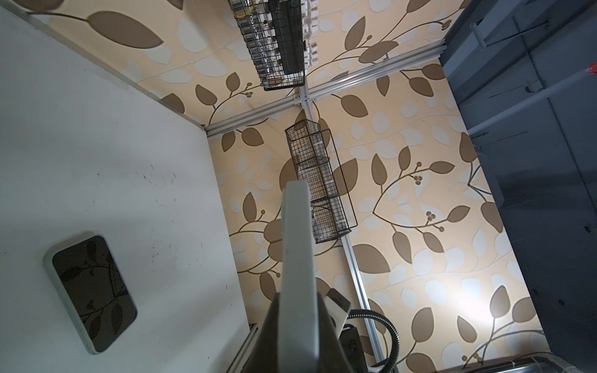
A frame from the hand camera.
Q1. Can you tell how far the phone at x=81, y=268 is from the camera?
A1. 29.5 cm

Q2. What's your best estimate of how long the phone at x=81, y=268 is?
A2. 14.5 cm

